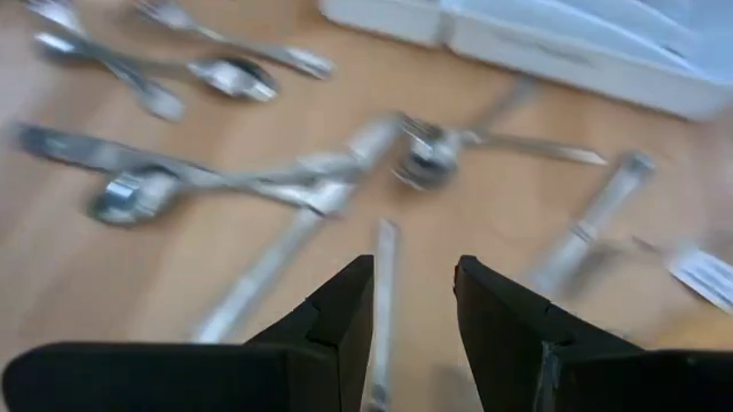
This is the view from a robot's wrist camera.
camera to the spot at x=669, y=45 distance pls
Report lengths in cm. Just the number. 37.5
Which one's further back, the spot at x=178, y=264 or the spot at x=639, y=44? spot at x=639, y=44
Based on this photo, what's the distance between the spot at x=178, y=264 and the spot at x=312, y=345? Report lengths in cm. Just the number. 20.0
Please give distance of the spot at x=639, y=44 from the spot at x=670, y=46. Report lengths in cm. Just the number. 7.3
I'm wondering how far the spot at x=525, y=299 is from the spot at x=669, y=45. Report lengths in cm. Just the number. 44.7
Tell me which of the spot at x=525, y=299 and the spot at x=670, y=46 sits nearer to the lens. spot at x=525, y=299
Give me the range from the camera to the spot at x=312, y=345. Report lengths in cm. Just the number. 5.8
